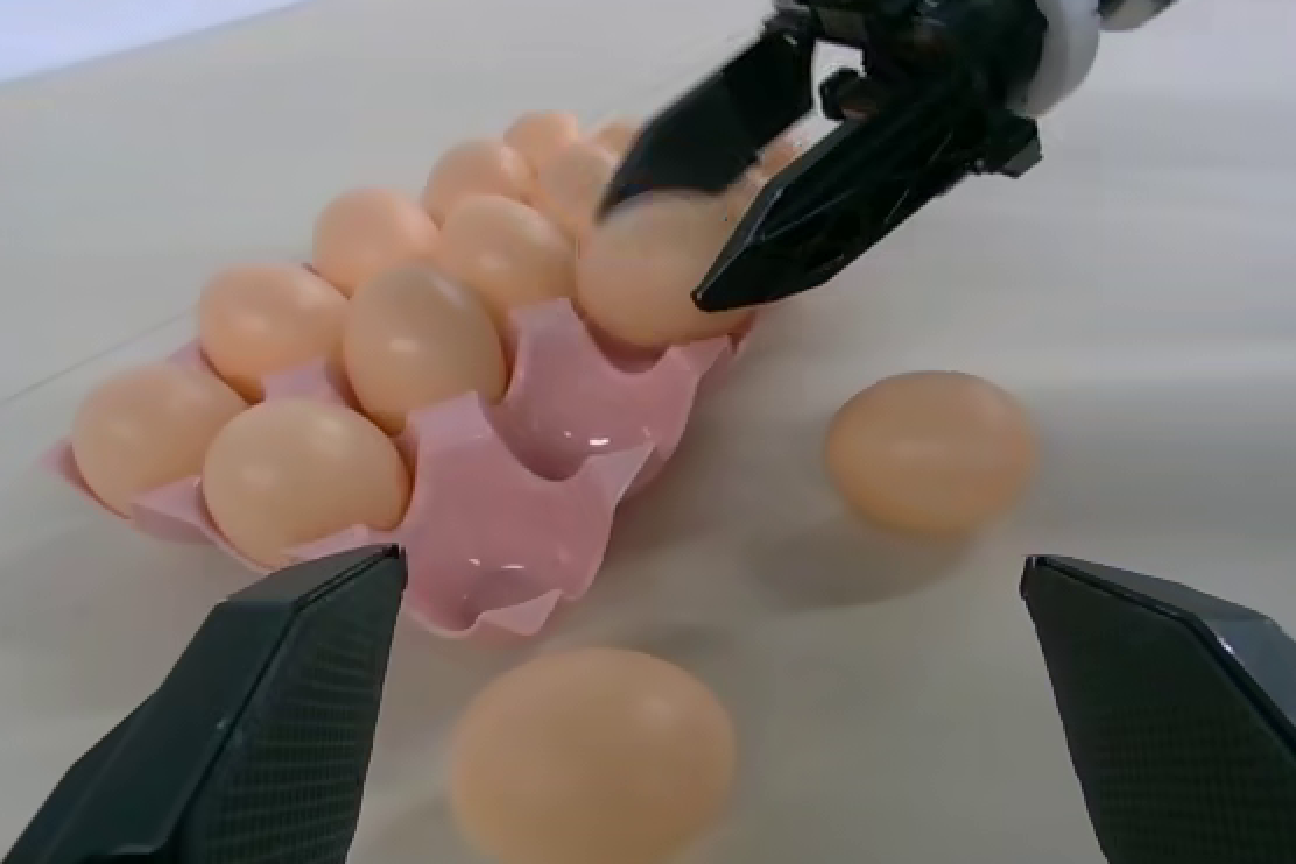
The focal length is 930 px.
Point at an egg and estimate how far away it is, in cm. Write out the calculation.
Pixel: (148, 425)
Edges: (79, 470), (221, 384)
Size in pixels = sqrt((221 - 79)^2 + (470 - 384)^2) = 166 px
True size ≈ 3.9 cm
Distance from the camera = focal length * true size / size in pixels = 930 * 3.9 / 166 = 21.8 cm
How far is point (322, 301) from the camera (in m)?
0.23
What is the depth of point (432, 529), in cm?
19.9
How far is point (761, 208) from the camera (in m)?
0.20
